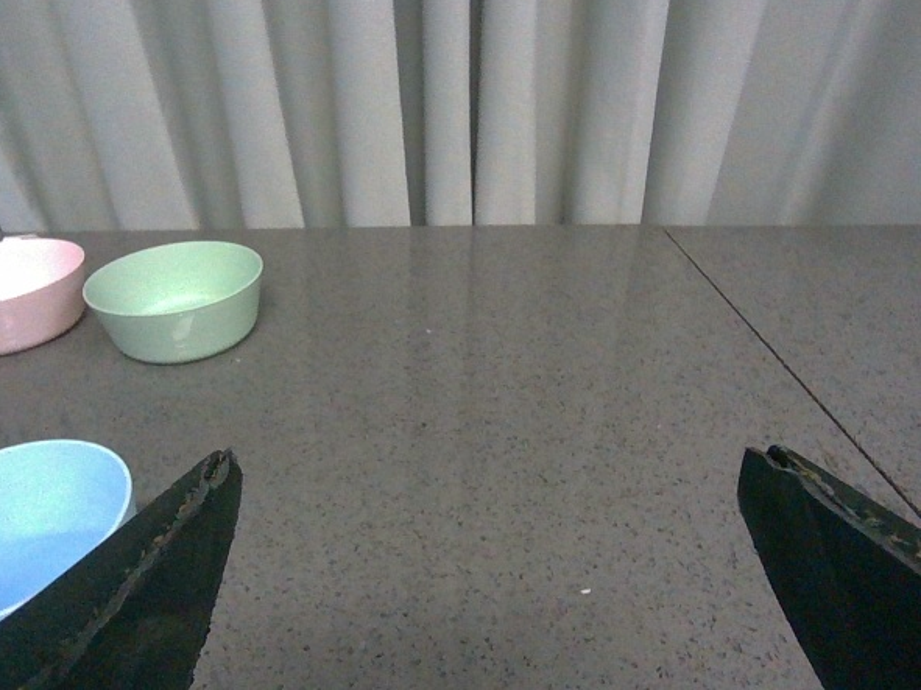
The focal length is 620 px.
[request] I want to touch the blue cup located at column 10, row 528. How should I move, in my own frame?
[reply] Roughly 15.9 centimetres left, 10.7 centimetres down and 8.0 centimetres forward.
